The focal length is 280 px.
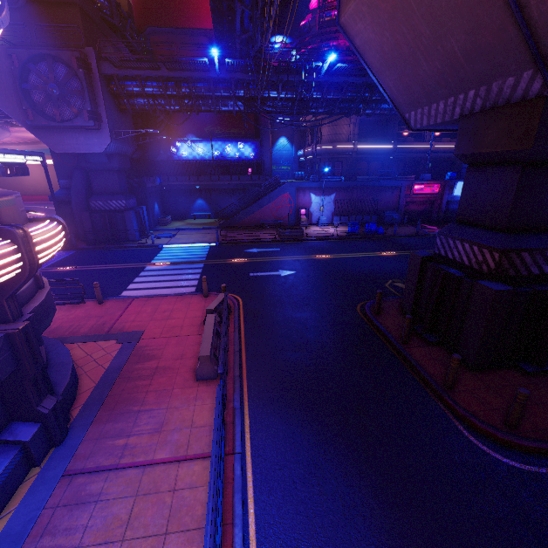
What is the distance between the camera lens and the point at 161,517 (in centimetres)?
498

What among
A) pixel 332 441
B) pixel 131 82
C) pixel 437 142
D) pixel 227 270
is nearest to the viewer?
pixel 332 441

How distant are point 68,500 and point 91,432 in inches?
60.9

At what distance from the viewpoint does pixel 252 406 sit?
759 cm

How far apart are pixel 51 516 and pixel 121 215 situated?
22.9 meters

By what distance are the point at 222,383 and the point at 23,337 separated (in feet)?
13.5

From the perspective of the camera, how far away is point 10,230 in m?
5.00

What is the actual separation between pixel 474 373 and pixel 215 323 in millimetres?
8466

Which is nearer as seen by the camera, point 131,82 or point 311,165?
point 131,82

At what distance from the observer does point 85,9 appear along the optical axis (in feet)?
72.0

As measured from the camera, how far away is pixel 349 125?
34.1 m

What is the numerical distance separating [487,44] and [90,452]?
1331 cm

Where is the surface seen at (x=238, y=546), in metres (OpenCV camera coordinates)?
(-0.58, 4.51, 4.59)

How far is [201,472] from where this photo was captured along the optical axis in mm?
5732

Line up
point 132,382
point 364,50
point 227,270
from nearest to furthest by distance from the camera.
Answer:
point 132,382 → point 364,50 → point 227,270

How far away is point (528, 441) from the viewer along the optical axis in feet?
20.7

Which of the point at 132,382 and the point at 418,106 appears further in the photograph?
the point at 418,106

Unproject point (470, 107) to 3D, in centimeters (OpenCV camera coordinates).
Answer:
(606, -512, 863)

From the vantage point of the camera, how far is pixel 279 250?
22356mm

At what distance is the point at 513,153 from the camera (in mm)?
7603

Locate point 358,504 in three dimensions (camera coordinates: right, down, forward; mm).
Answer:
(1614, 4424, 5323)

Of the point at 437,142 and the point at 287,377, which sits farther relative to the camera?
the point at 437,142

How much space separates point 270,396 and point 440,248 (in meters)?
8.10
